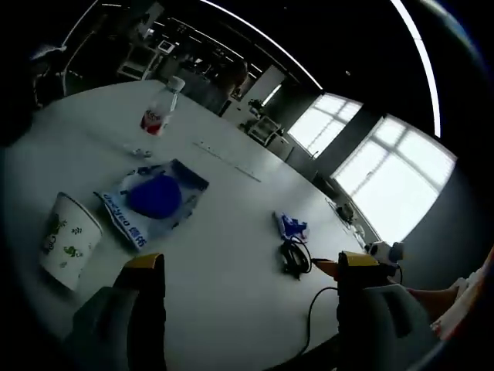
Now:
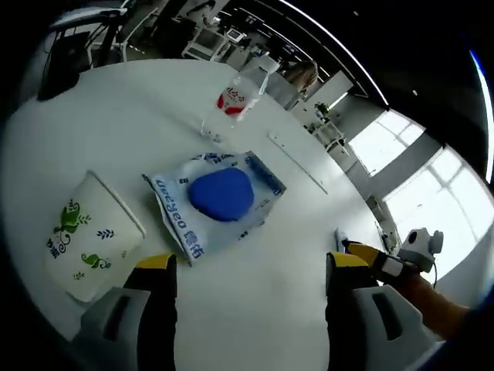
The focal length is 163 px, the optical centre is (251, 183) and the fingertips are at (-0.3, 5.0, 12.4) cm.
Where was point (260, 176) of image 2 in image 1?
[185, 178]
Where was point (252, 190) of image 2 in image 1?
[179, 190]
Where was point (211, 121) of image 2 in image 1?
[139, 141]
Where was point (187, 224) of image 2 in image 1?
[130, 222]
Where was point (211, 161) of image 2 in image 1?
[143, 173]
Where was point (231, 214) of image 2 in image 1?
[164, 211]
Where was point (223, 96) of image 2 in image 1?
[144, 118]
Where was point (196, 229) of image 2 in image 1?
[138, 226]
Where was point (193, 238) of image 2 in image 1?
[137, 232]
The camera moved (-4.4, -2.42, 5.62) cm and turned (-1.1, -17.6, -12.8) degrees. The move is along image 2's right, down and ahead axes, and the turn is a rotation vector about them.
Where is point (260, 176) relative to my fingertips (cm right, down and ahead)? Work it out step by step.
Same point in image 1: (185, 178)
Lens distortion: too large to triangulate
Estimated depth ~ 29.1 cm
Right of the camera = (x - centre x) * depth / focal length = (260 - 251) * 29.1 / 163 = 1.6 cm
Down from the camera = (y - centre y) * depth / focal length = (176 - 183) * 29.1 / 163 = -1.2 cm
Offset = (right, down, depth) - fingertips = (1.6, -1.2, 29.1) - (-0.3, 5.0, 12.4) = (1.9, -6.2, 16.7) cm
Is that point where the fingertips would close? no
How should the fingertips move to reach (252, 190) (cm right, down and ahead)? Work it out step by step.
Same point in image 1: (179, 190)
Lens distortion: too large to triangulate
Estimated depth ~ 26.1 cm
Right of the camera = (x - centre x) * depth / focal length = (252 - 251) * 26.1 / 163 = 0.2 cm
Down from the camera = (y - centre y) * depth / focal length = (190 - 183) * 26.1 / 163 = 1.1 cm
Offset = (right, down, depth) - fingertips = (0.2, 1.1, 26.1) - (-0.3, 5.0, 12.4) = (0.5, -3.9, 13.7) cm
Is that point where the fingertips would close? no
